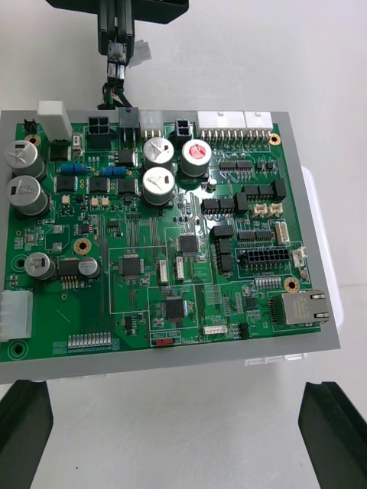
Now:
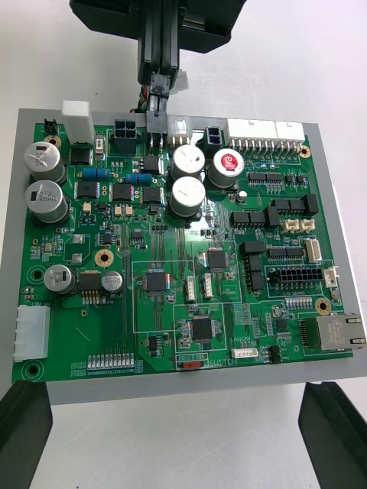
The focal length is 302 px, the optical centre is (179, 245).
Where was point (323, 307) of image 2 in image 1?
[292, 286]
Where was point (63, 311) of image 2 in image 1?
[44, 295]
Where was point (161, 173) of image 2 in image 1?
[135, 165]
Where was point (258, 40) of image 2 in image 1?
[244, 32]
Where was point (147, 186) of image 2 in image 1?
[122, 178]
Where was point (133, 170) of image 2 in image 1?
[109, 163]
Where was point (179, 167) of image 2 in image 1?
[148, 158]
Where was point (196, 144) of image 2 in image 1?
[169, 137]
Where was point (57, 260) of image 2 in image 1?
[39, 249]
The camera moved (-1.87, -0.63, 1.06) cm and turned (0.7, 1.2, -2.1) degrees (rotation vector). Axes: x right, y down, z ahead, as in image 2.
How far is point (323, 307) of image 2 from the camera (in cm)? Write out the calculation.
Same point in image 1: (292, 286)
Lens distortion: small
Without the rotation = (292, 286) rotated by (-0.7, -1.2, 2.1) degrees = (283, 293)
Parallax in x = 283 - 323 = -40 px
Pixels from centre = 283 - 179 = 104 px
Depth = (focal length × move right - pixels from centre × move ahead) / parallax = (302 × (-1.87) - 104 × 1.06) / (-40) = (-564.74 - 110.24) / (-40) = -674.98 / (-40) = 16.9 cm
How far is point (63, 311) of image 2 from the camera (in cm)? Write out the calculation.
Same point in image 1: (44, 295)
Lens distortion: small
Without the rotation = (44, 295) rotated by (-0.7, -1.2, 2.1) degrees = (34, 294)
Parallax in x = 34 - 63 = -29 px
Pixels from centre = 34 - 179 = -145 px
Depth = (focal length × move right - pixels from centre × move ahead) / parallax = (302 × (-1.87) - (-145) × 1.06) / (-29) = (-564.74 - (-153.7)) / (-29) = -411.04 / (-29) = 14.2 cm
